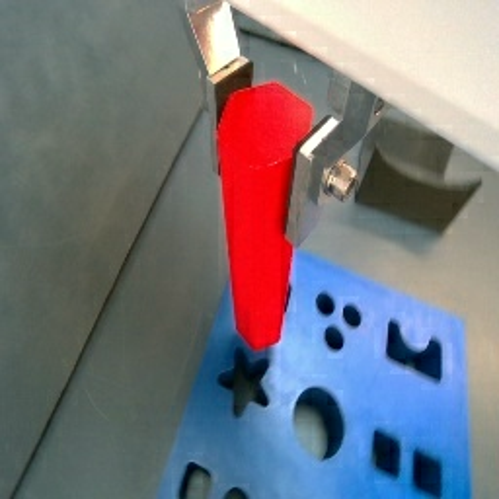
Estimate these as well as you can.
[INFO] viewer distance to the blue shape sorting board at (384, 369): 0.273 m
